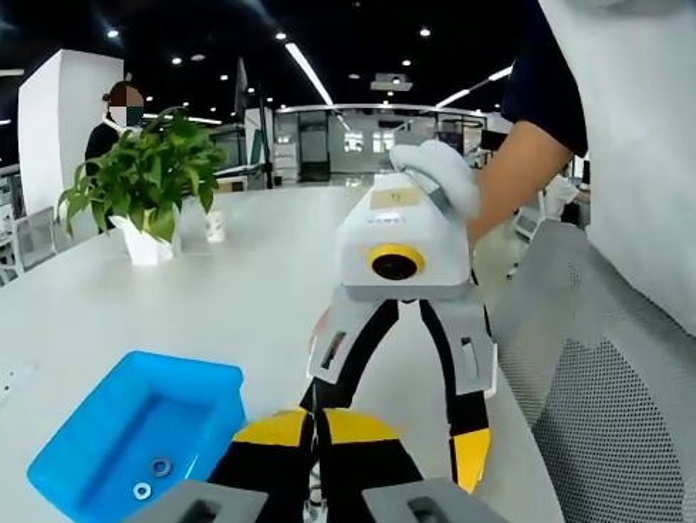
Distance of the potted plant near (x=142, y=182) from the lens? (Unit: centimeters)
Around 47.4 centimeters.
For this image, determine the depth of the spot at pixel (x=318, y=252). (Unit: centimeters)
Around 63.2 centimeters.
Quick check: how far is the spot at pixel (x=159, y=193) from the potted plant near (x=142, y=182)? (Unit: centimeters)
Around 4.5 centimeters.
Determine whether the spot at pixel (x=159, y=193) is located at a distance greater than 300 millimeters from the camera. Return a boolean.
True
